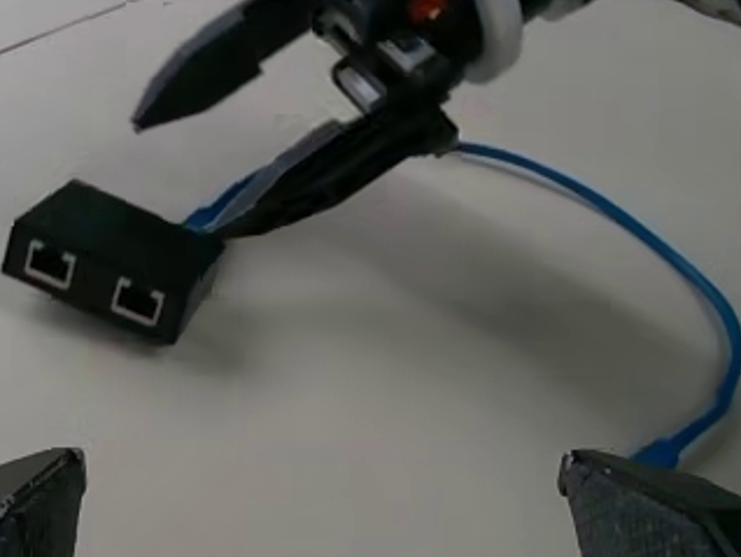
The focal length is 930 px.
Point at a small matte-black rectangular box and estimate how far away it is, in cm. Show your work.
Location: (110, 259)
Edges: (22, 218), (201, 297)
Apparent size = √((201 − 22)² + (297 − 218)²) = 196 px
Real size ≈ 5.8 cm
Depth = focal length × real size ÷ apparent size = 930 × 5.8 ÷ 196 = 27.5 cm
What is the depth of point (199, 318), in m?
0.294
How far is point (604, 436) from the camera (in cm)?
30.9
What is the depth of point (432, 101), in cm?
29.0
